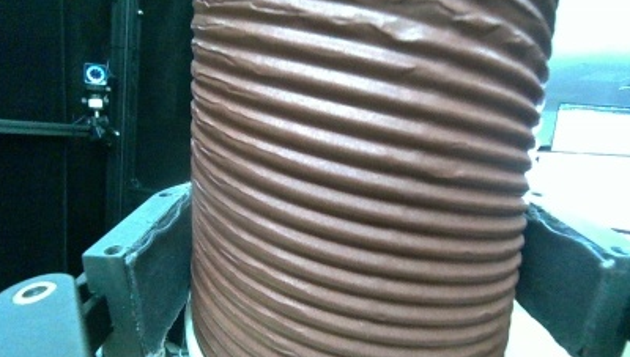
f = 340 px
The additional distance from the camera to the surface at (155, 85), beyond the surface at (2, 164), is 345 mm.
Between the surface at (51, 85) and the surface at (610, 95), the lens is nearest to the surface at (51, 85).
Measured from the camera, the surface at (594, 16) is 2980 mm away.
In camera coordinates, the surface at (581, 315) has a depth of 67 mm.
Looking through the camera, the surface at (126, 272) is about 62 mm away.
The surface at (126, 272) lies at a distance from the surface at (51, 85) of about 1376 mm.
The 3D distance between the surface at (594, 16) and the surface at (2, 164) comes to 4149 mm.
